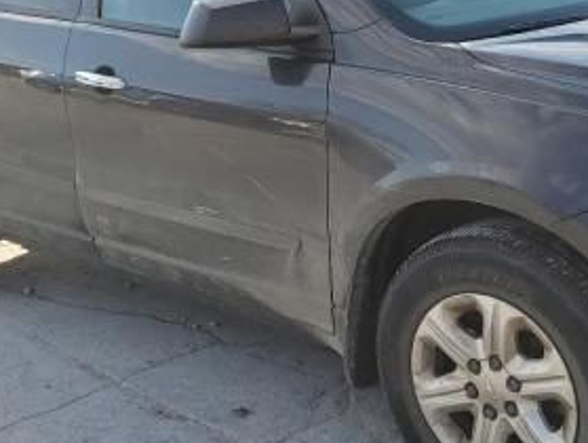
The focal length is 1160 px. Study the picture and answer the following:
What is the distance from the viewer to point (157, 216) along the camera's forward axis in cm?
376

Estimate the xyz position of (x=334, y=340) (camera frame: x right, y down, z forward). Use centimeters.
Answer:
(12, 35, 338)

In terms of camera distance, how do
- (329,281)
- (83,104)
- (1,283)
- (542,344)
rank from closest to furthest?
(542,344), (329,281), (83,104), (1,283)

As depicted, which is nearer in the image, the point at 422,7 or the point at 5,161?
the point at 422,7

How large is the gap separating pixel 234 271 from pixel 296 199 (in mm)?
393

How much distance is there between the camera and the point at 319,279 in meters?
3.33

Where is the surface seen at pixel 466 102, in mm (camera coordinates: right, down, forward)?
(426, -294, 2838)

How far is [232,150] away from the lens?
342 cm

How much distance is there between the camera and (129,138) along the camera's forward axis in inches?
147

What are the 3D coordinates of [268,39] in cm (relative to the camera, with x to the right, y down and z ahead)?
(-7, -49, 314)

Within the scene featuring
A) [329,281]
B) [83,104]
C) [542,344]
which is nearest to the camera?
[542,344]

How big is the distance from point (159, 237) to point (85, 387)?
26.2 inches

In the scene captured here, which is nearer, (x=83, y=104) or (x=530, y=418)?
(x=530, y=418)

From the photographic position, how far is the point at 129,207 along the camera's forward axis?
152 inches

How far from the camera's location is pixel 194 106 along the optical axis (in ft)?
11.4

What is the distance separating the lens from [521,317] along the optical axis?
2770 millimetres

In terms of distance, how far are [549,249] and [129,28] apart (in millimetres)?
1666

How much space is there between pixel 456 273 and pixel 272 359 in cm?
145

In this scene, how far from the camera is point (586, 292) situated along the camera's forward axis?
2630mm

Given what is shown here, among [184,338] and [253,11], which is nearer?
[253,11]

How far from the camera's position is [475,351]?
9.54ft

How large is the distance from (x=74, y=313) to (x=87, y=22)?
1.40m

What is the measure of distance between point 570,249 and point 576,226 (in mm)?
119
